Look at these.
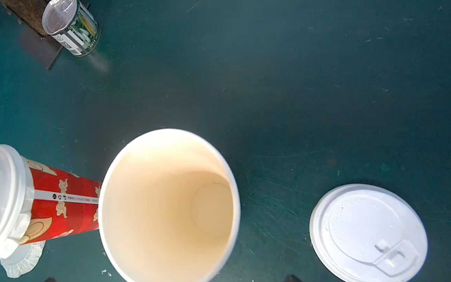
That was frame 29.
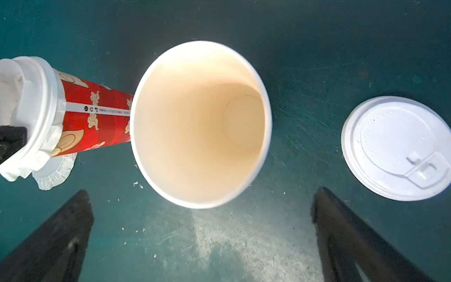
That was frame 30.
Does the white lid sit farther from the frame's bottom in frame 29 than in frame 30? no
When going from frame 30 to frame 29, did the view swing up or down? up
